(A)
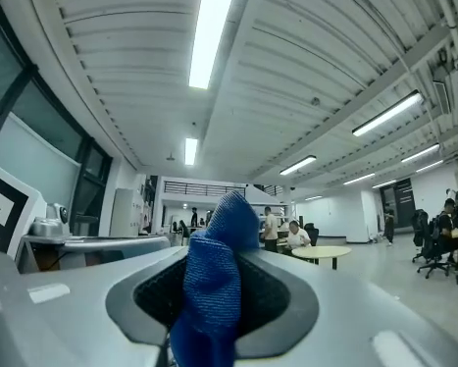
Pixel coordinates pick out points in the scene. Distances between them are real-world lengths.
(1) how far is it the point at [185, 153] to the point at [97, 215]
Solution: 2.35m
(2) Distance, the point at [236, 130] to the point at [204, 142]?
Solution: 0.63m
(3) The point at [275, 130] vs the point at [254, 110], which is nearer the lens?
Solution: the point at [254, 110]
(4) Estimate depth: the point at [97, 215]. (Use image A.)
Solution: 2.41m
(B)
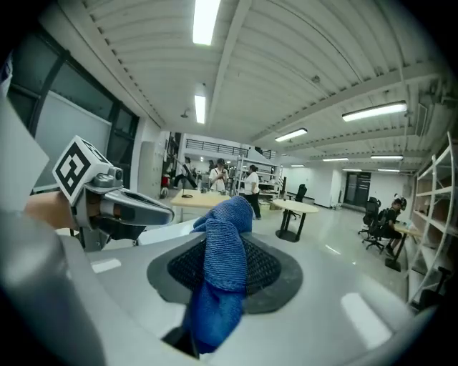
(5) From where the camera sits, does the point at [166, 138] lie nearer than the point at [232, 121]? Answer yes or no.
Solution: no
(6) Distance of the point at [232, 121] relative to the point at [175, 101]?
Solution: 1.75m
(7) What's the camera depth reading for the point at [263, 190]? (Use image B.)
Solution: 4.47m
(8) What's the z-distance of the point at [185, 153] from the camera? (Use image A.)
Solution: 2.62m
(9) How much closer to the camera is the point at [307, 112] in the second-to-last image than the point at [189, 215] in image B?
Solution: 0.52m
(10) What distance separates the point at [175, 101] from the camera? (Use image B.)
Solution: 2.15m
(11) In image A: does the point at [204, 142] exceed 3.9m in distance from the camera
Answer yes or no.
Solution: no
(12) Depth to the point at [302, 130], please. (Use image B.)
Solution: 2.15m
